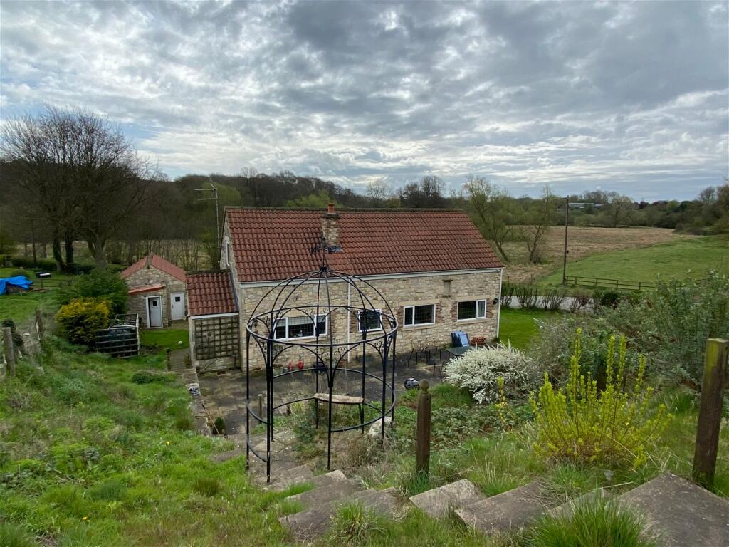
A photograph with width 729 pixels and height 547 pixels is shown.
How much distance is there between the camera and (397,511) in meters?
3.61

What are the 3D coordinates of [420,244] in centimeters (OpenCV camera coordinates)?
(237, -123, 1759)

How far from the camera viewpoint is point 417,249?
681 inches

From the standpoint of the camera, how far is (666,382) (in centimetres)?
679

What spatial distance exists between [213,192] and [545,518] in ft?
116

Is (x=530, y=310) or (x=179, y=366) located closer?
(x=179, y=366)

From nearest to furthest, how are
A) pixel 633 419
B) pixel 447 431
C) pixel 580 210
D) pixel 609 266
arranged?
pixel 633 419
pixel 447 431
pixel 609 266
pixel 580 210

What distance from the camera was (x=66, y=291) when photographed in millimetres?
17281

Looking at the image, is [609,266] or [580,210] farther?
[580,210]

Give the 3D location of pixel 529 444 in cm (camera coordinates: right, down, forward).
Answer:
(191, 197, 479)

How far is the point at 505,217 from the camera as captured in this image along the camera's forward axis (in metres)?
38.7

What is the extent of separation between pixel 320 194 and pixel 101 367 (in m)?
30.8

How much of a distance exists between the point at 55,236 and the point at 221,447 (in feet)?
91.7

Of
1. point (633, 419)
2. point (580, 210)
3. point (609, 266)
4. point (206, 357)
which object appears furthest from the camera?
point (580, 210)

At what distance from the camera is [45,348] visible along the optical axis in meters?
12.5

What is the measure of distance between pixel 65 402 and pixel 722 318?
12154 mm

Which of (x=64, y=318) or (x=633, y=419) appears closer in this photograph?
(x=633, y=419)

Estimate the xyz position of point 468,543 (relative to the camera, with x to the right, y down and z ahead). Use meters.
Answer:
(0.74, 1.93, 2.96)

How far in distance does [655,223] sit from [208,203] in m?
60.8

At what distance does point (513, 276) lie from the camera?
3450cm

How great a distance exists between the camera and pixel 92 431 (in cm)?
680

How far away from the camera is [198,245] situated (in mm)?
31922

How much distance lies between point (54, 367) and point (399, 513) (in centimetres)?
1167
